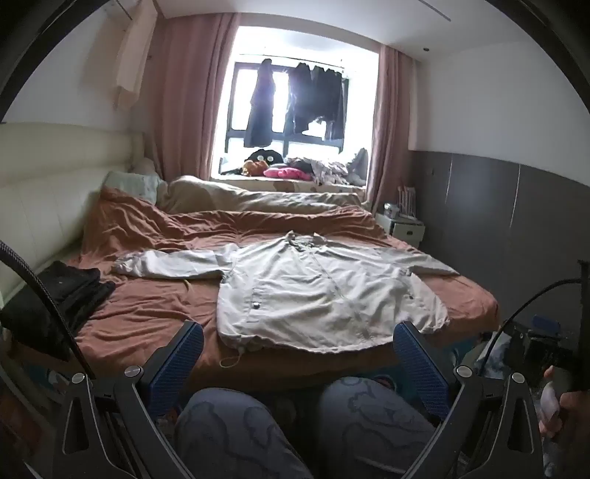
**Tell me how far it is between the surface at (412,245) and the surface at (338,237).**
Approx. 1140 mm

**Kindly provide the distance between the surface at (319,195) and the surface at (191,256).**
Approx. 1031 mm

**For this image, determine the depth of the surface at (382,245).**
Approx. 1090 mm

